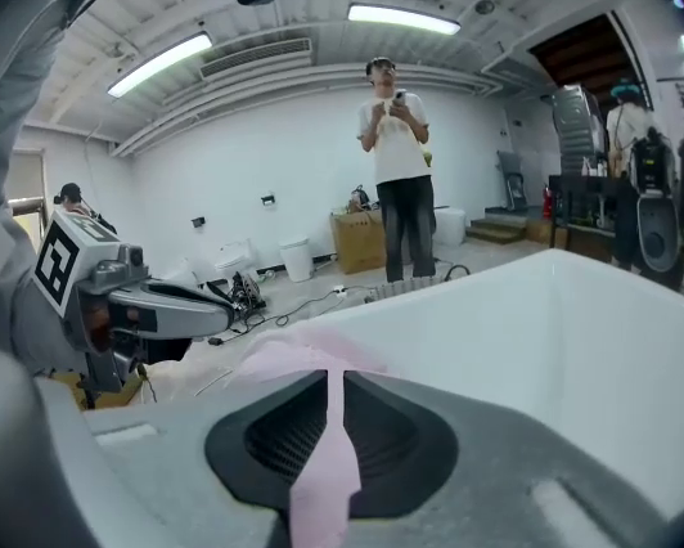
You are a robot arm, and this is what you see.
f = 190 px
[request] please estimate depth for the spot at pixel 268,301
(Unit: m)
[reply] 1.815 m, roughly.
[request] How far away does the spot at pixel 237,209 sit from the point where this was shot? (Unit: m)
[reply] Maybe 2.514 m.
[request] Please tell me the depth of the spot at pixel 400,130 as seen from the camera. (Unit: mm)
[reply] The spot at pixel 400,130 sits about 1037 mm away.
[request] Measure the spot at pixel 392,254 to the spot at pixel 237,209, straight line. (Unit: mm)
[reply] About 2327 mm.
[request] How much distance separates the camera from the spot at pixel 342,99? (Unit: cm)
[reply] Somewhere near 221.4 cm.
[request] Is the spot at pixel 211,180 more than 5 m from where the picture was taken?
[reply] no
